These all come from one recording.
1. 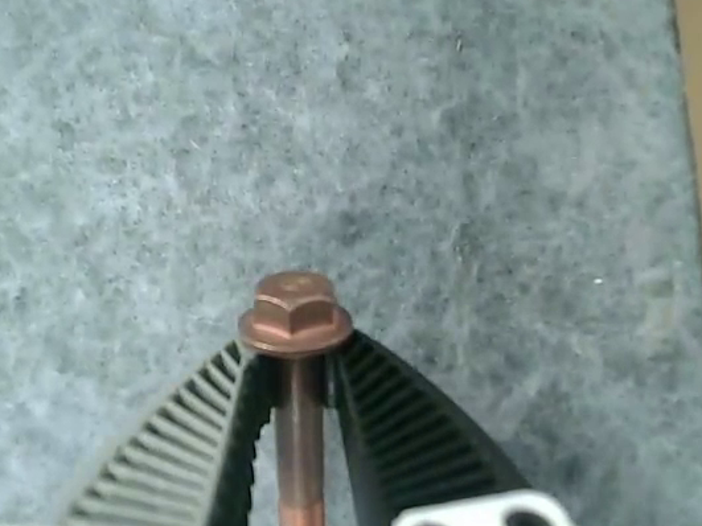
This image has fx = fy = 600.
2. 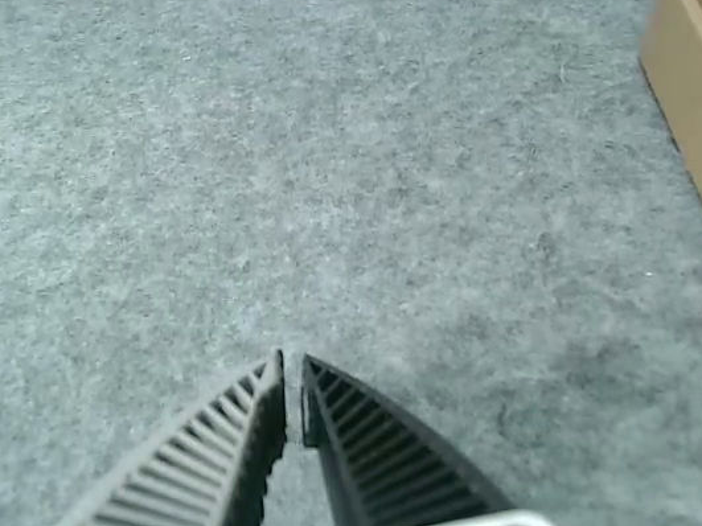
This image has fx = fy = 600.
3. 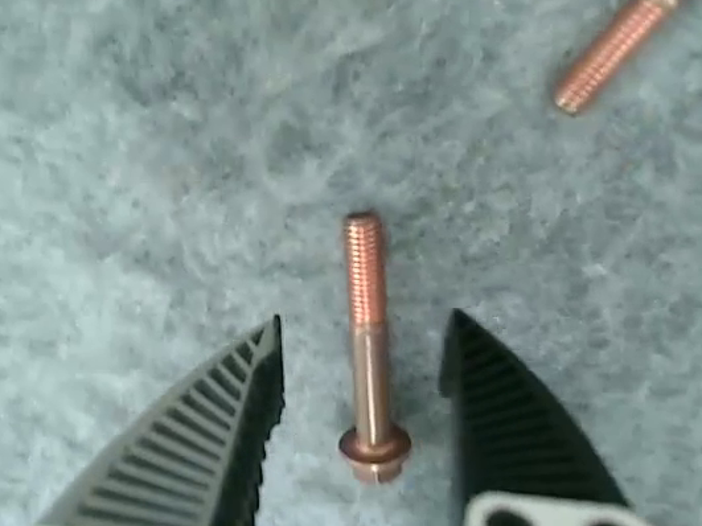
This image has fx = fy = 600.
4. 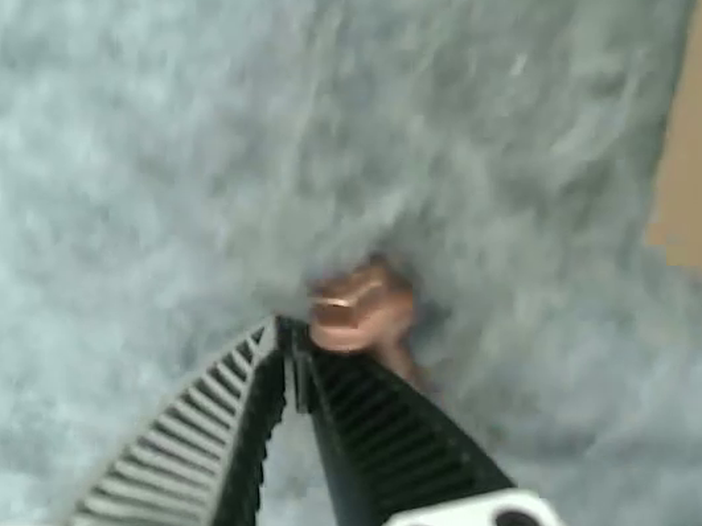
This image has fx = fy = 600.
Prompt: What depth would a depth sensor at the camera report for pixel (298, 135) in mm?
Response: 104 millimeters

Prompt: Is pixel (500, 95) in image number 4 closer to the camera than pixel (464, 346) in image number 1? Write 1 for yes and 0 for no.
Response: 1

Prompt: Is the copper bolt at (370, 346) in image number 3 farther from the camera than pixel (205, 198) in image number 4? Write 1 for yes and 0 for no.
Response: 1

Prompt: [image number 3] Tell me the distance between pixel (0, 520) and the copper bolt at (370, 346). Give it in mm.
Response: 146 millimeters

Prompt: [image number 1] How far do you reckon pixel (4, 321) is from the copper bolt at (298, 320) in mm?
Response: 74 millimeters

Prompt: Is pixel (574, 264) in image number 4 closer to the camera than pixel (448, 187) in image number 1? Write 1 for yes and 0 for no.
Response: 1

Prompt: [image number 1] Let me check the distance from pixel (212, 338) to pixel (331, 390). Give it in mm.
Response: 39 millimeters

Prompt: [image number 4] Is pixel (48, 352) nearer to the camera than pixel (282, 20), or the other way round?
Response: pixel (282, 20)

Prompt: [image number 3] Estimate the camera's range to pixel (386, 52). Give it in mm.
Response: 135 millimeters

